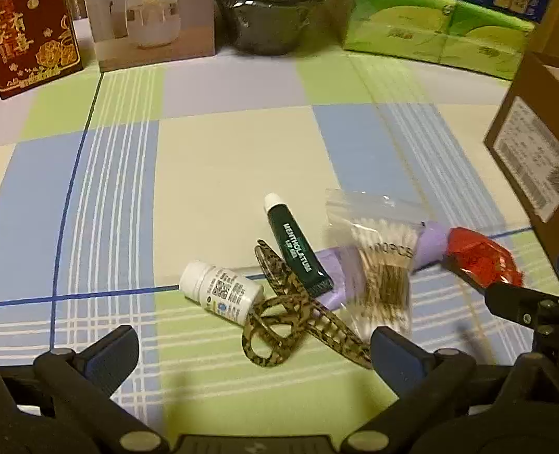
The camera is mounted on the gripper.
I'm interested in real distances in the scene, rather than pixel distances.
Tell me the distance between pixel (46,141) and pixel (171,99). 12.3 cm
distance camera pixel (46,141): 29.9 cm
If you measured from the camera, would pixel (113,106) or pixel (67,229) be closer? pixel (67,229)
